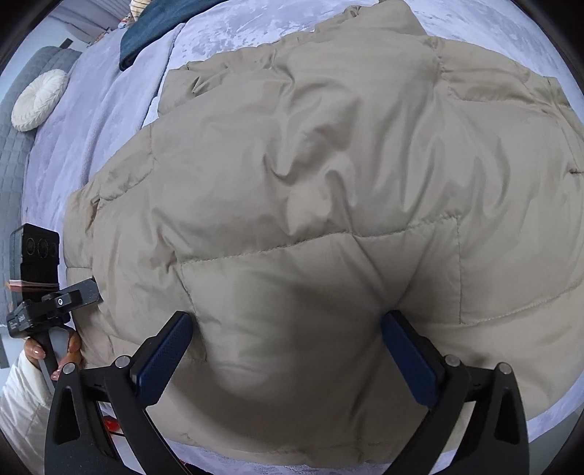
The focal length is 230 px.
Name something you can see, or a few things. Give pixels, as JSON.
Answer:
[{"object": "round white cushion", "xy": [38, 100]}, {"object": "large beige quilted puffer jacket", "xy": [329, 183]}, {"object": "lilac bed cover", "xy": [108, 120]}, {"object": "dark blue garment", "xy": [146, 33]}]

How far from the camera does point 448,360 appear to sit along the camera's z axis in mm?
61

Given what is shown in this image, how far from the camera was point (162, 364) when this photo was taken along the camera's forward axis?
75 mm

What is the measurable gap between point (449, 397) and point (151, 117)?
1.118ft

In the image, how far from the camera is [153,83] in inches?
8.39

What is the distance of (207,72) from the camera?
15.8cm

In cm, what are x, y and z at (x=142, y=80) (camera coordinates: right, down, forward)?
(-22.0, -26.0, 21.9)

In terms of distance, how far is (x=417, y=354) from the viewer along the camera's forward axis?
0.069 metres

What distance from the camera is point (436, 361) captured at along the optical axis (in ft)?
0.202

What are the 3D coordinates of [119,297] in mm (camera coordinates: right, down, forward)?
(-125, 36, 133)

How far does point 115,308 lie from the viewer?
0.442ft

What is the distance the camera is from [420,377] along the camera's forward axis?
6.3 centimetres

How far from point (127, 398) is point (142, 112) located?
1.028 feet
